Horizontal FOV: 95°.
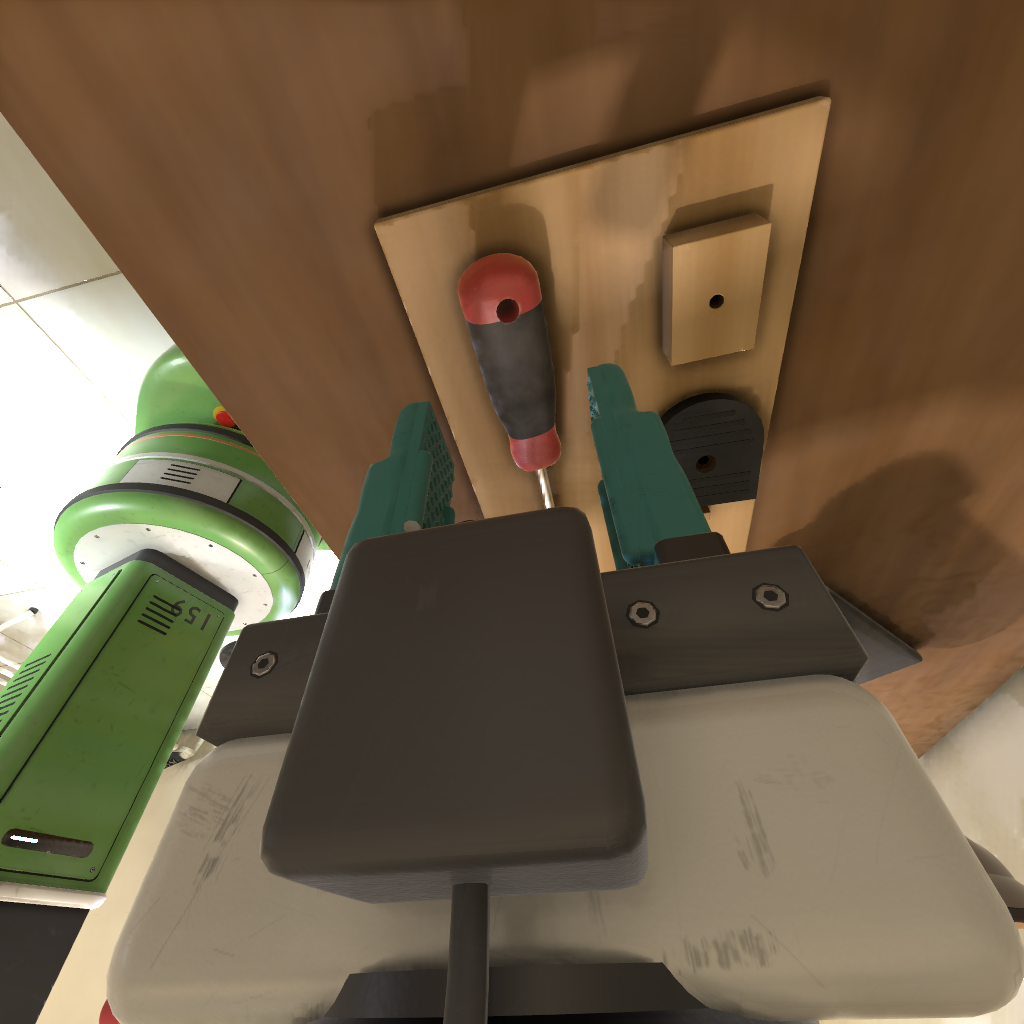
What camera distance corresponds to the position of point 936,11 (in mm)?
153

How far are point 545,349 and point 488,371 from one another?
2.6 cm

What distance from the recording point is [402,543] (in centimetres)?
5.8

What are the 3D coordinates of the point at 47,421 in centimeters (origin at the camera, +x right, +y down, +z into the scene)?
(-116.0, -22.6, 116.3)

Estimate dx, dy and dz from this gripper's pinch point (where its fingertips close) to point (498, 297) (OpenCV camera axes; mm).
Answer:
(-6, -49, 18)

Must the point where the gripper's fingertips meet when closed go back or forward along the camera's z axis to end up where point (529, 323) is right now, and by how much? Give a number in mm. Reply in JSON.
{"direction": "forward", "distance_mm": 28}

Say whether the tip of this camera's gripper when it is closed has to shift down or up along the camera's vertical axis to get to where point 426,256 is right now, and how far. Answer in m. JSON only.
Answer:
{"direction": "up", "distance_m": 0.075}

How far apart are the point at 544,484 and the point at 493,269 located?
11.9 centimetres

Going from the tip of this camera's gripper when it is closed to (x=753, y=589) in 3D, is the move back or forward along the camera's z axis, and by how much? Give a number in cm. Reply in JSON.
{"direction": "back", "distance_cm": 8.8}

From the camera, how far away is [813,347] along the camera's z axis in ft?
0.765

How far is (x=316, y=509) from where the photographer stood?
302mm

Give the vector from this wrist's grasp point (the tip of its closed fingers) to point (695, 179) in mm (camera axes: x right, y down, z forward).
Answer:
(68, -95, 20)

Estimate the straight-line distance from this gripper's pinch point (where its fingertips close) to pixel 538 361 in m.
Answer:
0.053

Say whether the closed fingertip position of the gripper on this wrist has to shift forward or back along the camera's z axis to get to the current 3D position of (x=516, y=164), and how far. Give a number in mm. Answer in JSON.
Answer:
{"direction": "forward", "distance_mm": 23}

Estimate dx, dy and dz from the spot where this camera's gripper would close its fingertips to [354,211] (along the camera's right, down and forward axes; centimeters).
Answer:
(-6.5, -9.1, 3.3)

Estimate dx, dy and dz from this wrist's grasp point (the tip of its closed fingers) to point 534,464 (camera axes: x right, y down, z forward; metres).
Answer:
(0.010, 0.006, 0.082)

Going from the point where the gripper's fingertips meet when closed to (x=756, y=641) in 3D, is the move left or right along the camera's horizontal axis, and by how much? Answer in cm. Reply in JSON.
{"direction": "right", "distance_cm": 3.1}

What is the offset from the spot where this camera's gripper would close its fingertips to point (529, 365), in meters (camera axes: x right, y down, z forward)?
(0.006, -0.031, 0.040)

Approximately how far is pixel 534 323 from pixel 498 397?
3.6cm

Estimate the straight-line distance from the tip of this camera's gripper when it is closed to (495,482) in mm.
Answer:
124
